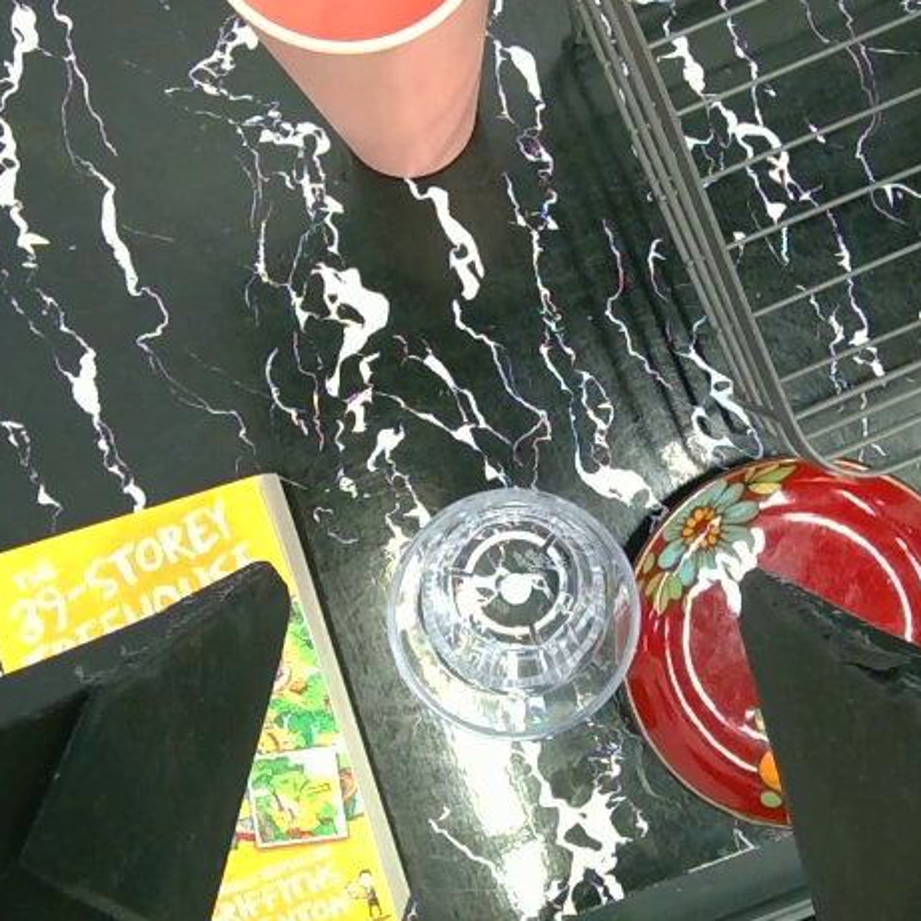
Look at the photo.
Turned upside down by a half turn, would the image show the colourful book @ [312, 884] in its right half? yes
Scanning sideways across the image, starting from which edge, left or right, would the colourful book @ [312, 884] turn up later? right
